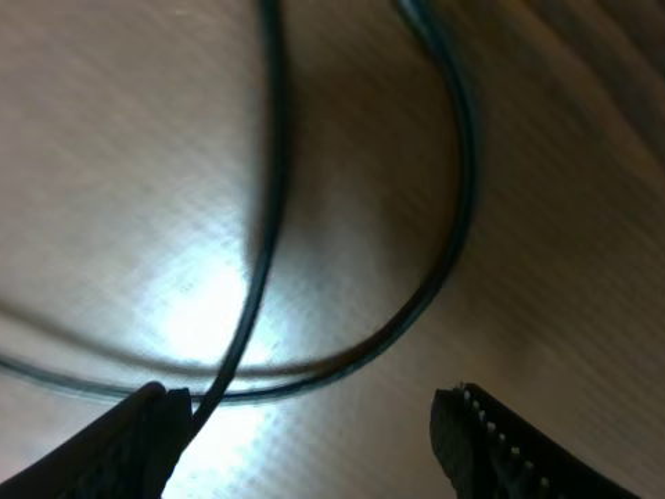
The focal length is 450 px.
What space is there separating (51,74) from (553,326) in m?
0.158

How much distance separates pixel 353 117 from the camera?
11.9 centimetres

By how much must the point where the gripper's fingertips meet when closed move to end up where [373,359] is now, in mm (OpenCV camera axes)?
(18, 0, 45)

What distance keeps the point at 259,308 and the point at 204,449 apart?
0.185 ft

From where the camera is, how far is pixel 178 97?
0.384 ft

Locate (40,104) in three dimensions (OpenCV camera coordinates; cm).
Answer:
(-7.9, -3.9, 11.7)

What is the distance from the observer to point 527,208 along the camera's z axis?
127 millimetres

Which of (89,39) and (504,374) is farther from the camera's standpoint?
(504,374)

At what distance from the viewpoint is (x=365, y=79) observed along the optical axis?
4.58 inches

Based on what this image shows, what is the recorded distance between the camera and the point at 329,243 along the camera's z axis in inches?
5.08

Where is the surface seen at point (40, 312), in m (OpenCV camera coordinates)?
(-0.091, 0.020, 0.135)

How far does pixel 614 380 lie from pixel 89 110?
0.174m

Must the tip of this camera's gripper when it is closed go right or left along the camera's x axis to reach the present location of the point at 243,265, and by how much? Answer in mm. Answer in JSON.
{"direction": "left", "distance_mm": 21}

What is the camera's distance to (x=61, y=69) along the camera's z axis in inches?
4.52

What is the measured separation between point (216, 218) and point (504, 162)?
81 millimetres

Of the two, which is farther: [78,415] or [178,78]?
[78,415]

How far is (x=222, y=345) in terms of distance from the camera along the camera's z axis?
138mm

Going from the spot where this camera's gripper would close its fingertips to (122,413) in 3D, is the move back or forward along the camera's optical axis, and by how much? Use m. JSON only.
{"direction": "back", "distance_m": 0.018}

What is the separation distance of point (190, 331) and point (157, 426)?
0.049 meters

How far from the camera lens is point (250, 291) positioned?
0.133 m

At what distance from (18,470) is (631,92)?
0.225m

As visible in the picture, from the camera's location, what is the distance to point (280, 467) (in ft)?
0.499

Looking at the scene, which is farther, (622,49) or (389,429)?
(389,429)

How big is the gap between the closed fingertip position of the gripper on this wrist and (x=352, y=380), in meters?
0.049

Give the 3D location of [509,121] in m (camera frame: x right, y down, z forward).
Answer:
(0.046, -0.034, 0.120)
